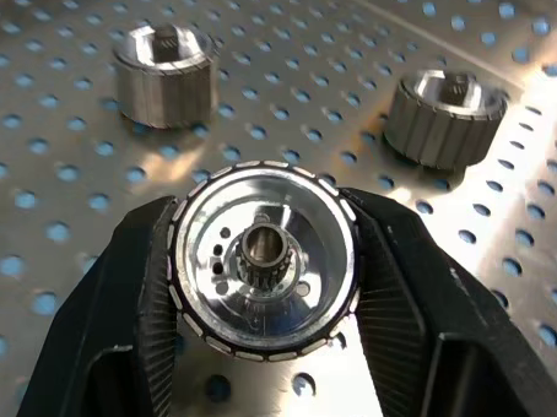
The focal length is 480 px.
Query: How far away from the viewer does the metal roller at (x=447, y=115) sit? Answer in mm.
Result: 160 mm
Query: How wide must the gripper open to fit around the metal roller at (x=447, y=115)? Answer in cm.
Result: 3.5 cm
